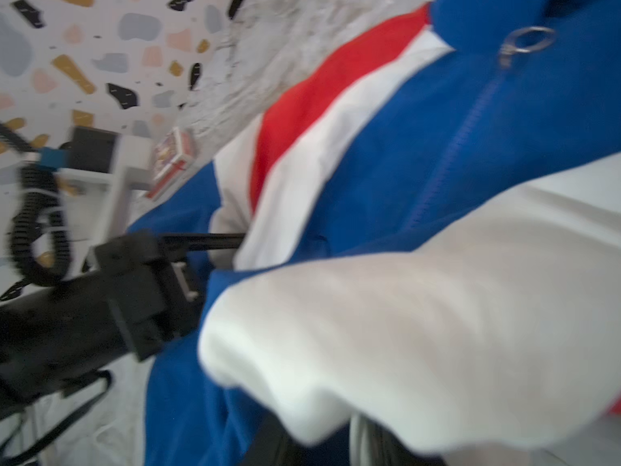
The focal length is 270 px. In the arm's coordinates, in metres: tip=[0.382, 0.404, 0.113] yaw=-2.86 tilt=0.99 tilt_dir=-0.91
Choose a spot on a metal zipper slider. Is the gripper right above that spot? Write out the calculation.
Metal zipper slider: pixel (509, 48)
Going straight down, the gripper lands at: (394, 371)
Offset right in the picture ≈ 0.090 m
Offset up in the picture ≈ 0.164 m
Picture right, in the arm's axes = (cos(yaw), sin(yaw)) = (cos(-2.86), sin(-2.86)) = (-0.961, -0.278)
Picture up, in the arm's axes = (-sin(yaw), cos(yaw)) = (0.278, -0.961)
Move = offset right × picture right + offset up × picture up = 0.090 × (-0.961, -0.278) + 0.164 × (0.278, -0.961) = (-0.041, -0.183) m
Target = tip + move = (0.382, 0.404) + (-0.041, -0.183) = (0.341, 0.221) m
Distance to move = √((-0.041)² + (-0.183)²) = 0.188 m
Lined up (within 0.02 m)? 0.188 ≥ 0.02, so no
